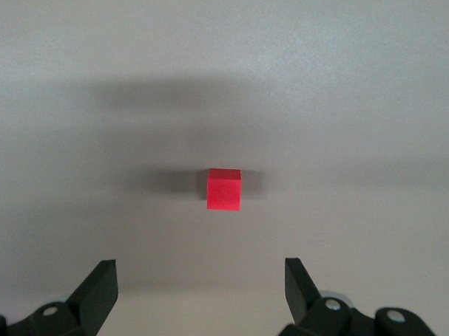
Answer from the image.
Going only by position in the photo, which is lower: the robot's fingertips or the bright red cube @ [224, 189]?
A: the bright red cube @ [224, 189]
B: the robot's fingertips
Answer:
B
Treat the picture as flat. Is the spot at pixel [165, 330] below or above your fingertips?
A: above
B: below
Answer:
B
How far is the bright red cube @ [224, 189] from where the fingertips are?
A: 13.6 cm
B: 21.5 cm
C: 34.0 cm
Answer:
A
